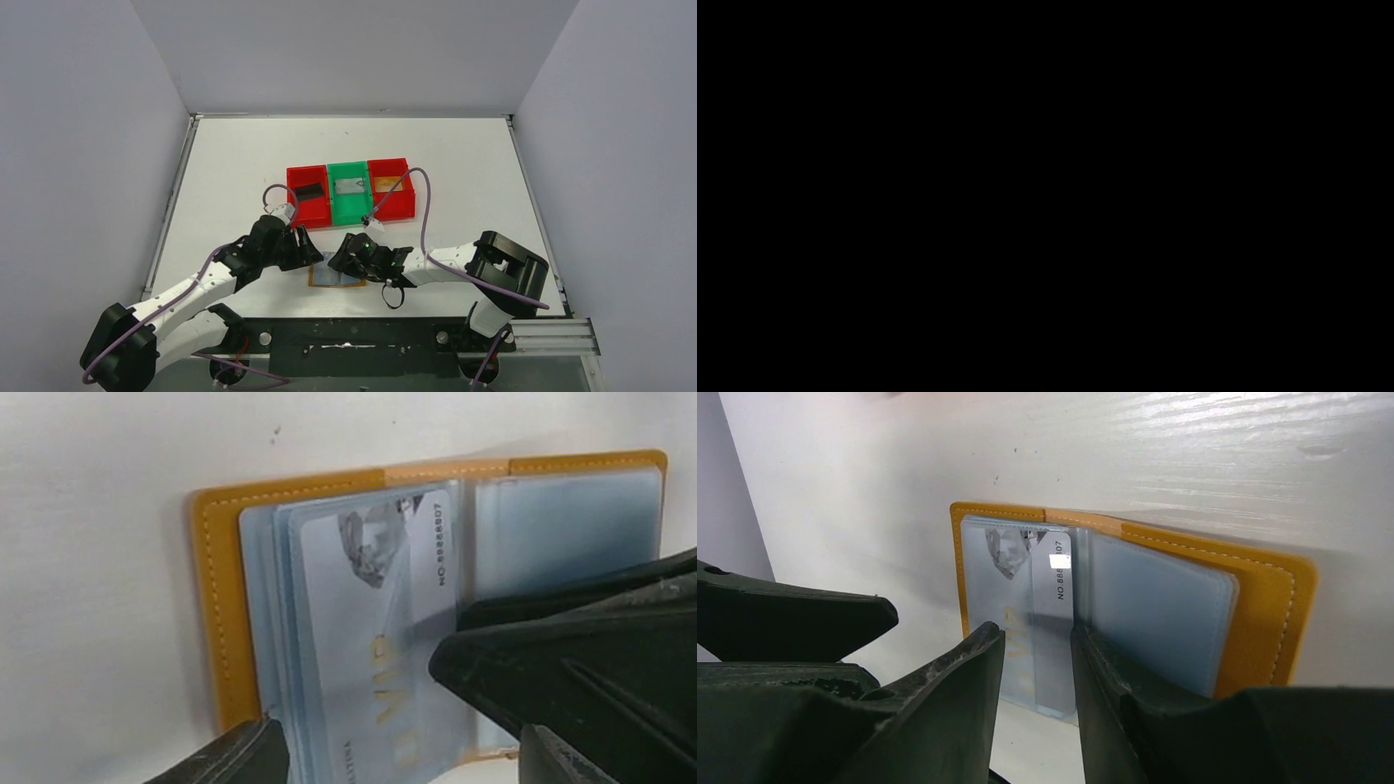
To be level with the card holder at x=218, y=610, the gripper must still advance 4.1 centimetres.
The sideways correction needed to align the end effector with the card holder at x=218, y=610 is 4.7 centimetres to the left.
